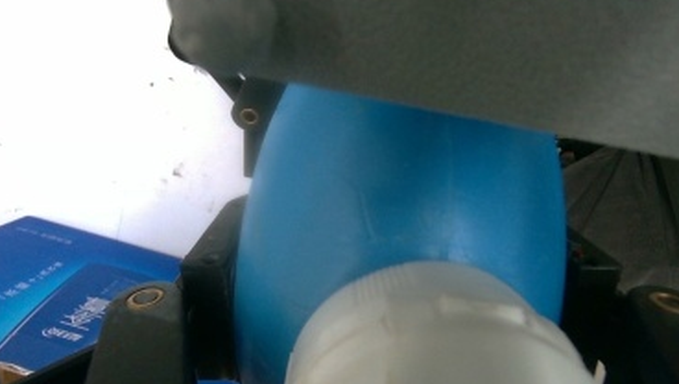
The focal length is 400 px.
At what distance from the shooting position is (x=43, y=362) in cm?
22.3

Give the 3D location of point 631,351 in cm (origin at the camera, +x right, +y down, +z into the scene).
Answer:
(4.8, 2.6, 6.5)

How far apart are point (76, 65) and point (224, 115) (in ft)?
0.414

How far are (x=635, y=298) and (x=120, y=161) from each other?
372 mm

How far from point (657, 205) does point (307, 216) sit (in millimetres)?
441

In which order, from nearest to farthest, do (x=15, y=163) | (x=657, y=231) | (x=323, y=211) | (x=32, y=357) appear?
1. (x=323, y=211)
2. (x=32, y=357)
3. (x=15, y=163)
4. (x=657, y=231)

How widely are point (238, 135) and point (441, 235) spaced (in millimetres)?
299

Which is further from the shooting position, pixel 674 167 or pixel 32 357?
pixel 674 167

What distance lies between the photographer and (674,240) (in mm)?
381

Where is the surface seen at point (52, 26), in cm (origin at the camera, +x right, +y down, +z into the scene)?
(-23.0, -13.3, 31.9)

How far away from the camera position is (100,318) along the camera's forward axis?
0.268 meters

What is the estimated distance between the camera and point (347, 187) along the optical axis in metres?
0.067

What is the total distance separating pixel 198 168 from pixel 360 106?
306 millimetres

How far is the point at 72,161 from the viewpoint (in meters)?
0.349

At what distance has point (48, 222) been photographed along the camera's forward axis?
1.179 feet

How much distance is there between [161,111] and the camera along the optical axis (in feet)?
1.102

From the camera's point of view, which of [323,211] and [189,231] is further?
[189,231]

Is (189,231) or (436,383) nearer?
(436,383)

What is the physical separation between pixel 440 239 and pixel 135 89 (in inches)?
13.31

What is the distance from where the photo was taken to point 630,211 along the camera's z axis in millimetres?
392

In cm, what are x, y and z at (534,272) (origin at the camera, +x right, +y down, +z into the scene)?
(3.4, 1.4, 7.0)

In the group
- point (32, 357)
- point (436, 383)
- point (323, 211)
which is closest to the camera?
point (436, 383)

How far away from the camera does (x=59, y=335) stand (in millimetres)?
245
